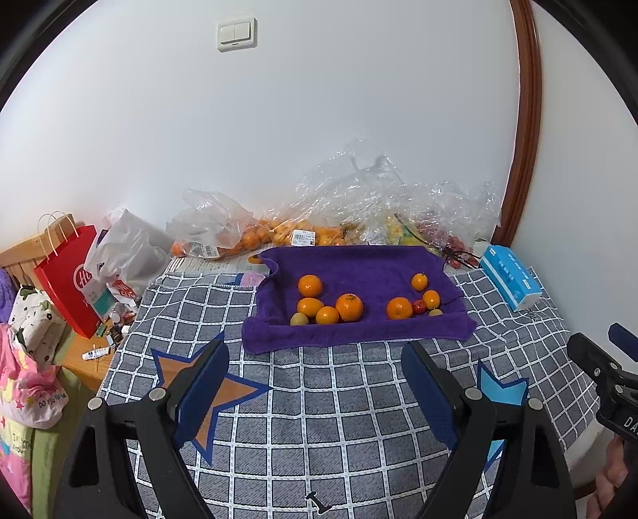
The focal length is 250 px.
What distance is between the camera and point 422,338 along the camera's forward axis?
35.8cm

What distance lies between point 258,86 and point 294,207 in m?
0.299

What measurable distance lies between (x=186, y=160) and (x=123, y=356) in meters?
0.458

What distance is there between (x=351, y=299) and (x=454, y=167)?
0.488m

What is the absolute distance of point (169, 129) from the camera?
1.425 feet

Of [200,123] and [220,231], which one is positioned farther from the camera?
[200,123]

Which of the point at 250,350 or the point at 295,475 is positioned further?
the point at 250,350

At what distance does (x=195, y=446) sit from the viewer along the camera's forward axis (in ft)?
0.705

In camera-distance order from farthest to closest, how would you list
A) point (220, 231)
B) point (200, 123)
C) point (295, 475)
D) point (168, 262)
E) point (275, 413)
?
1. point (168, 262)
2. point (200, 123)
3. point (220, 231)
4. point (275, 413)
5. point (295, 475)

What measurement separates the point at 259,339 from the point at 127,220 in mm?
450

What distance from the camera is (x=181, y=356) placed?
0.318 m

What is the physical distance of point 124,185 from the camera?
49.5 centimetres

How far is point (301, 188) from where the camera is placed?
20.08 inches

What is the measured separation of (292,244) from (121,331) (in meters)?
0.544

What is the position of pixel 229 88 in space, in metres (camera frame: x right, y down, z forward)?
(-0.188, -0.418, 0.399)

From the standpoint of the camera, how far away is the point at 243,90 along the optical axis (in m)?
0.407

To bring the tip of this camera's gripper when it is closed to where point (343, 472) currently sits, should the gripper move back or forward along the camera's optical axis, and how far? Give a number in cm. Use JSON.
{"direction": "forward", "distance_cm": 7.2}

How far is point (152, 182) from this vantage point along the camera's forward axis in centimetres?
50.8

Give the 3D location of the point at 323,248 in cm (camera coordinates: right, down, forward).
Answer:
(1.8, -5.9, 49.7)

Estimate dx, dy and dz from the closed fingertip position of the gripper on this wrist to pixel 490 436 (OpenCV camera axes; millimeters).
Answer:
(52, 12, -84)

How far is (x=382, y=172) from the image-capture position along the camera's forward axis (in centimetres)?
53.6

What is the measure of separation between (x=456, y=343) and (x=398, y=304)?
12.2cm

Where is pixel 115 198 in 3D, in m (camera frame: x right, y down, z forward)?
(-0.580, -0.228, 0.510)

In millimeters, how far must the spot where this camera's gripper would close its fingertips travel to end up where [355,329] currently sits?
222

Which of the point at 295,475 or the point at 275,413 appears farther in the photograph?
the point at 275,413

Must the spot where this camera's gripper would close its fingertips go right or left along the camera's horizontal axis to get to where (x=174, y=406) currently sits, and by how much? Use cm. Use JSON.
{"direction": "left", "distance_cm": 4.6}

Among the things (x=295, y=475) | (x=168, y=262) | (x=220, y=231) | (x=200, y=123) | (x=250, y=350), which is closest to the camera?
(x=295, y=475)
